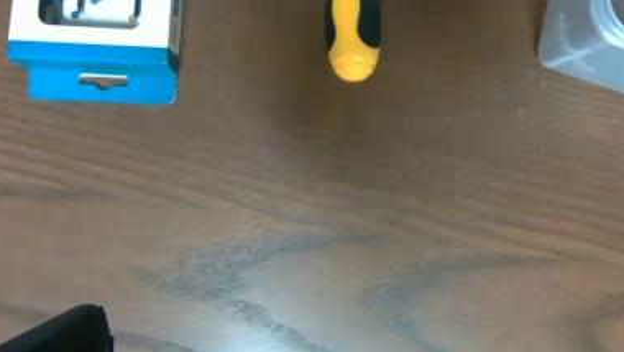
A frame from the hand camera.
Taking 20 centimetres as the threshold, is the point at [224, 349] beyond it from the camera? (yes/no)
Yes.

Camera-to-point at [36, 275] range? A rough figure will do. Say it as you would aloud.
Thirty centimetres.

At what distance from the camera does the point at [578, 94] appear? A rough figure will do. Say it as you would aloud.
Twenty-nine centimetres.

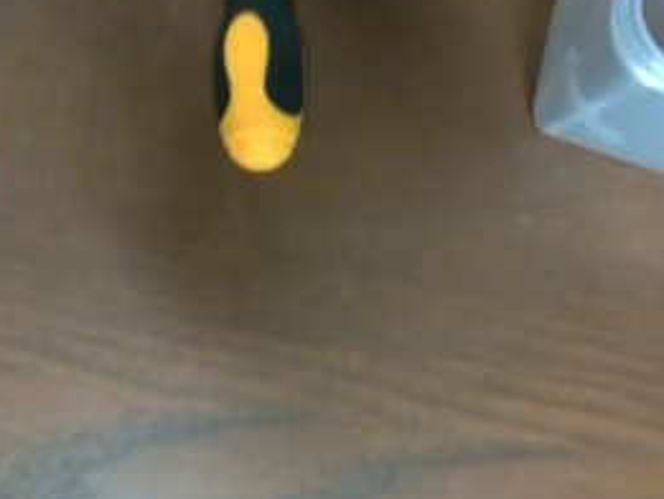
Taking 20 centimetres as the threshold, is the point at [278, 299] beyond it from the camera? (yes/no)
Yes.

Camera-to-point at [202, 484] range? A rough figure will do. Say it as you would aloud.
Twenty-eight centimetres.

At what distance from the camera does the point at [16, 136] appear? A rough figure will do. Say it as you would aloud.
Twenty-nine centimetres.

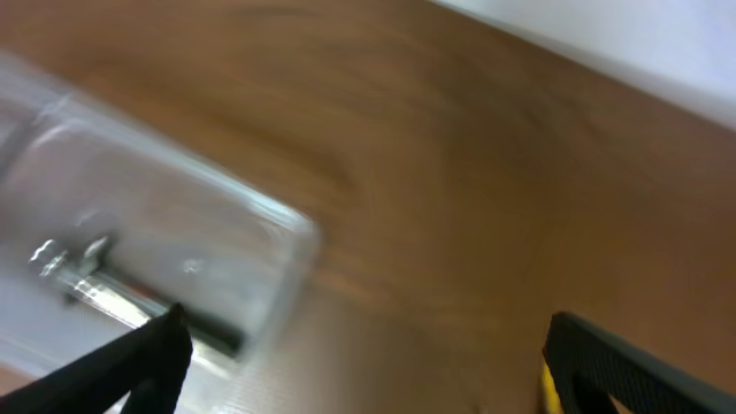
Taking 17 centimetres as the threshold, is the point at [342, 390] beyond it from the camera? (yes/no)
Yes.

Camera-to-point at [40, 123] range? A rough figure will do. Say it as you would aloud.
Thirty-eight centimetres.

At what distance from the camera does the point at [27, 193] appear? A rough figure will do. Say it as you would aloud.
Thirty-eight centimetres.

